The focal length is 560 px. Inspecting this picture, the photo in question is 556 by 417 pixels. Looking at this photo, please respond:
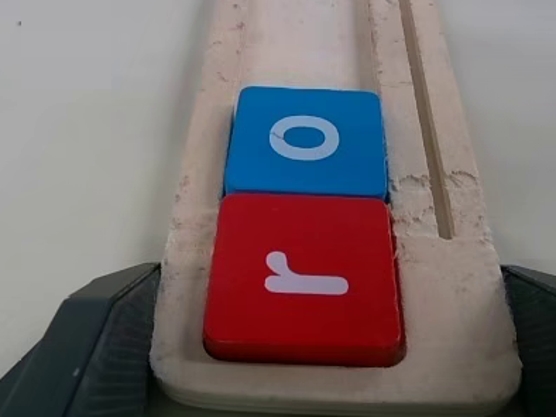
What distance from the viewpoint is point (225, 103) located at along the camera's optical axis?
0.422ft

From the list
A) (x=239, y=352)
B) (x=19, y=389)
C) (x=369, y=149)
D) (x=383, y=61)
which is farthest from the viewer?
(x=383, y=61)

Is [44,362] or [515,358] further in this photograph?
[515,358]

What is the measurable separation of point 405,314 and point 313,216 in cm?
2.4

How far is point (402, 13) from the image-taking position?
15.6cm

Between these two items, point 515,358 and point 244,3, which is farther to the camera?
point 244,3

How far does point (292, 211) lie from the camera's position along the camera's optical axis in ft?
0.33

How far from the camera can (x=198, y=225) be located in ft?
0.35

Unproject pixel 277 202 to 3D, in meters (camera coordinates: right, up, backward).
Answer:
(0.000, 0.001, -0.102)

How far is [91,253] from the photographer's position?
0.385ft

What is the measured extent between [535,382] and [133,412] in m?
0.06

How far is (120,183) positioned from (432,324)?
0.255 ft

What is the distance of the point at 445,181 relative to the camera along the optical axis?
112mm

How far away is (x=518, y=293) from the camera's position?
0.299 feet

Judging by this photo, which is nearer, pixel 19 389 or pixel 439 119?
pixel 19 389

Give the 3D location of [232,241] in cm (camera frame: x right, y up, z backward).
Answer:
(-0.8, -0.6, -9.6)

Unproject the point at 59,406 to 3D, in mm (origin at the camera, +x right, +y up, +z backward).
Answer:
(-24, -22, -60)

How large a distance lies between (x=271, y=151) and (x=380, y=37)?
5.8cm

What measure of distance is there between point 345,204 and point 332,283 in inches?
0.70

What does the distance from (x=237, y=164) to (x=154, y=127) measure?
0.147 feet

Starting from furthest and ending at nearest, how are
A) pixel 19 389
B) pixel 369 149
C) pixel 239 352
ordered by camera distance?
pixel 369 149 → pixel 239 352 → pixel 19 389

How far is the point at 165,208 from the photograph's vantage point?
126mm

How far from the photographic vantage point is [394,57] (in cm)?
14.2
